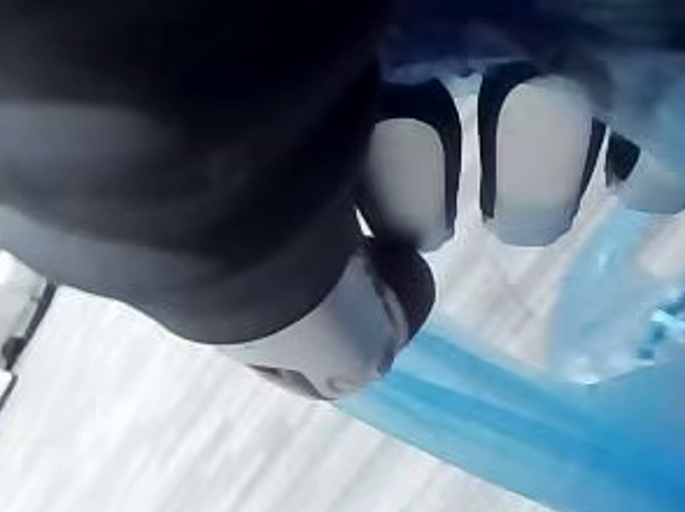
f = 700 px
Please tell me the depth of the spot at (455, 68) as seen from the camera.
3.5 inches
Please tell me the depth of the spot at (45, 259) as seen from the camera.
3.1 inches
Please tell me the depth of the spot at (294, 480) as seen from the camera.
41.8 inches
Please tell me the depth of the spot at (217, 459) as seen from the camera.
52.9 inches
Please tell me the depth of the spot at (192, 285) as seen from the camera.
3.2 inches
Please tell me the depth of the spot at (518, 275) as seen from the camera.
32.6 inches
